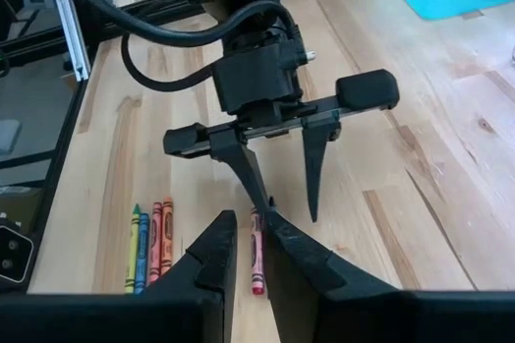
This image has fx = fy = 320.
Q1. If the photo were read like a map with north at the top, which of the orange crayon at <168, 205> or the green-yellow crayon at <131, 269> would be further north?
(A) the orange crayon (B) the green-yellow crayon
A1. A

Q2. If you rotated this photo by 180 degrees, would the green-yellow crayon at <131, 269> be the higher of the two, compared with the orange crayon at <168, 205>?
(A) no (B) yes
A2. B

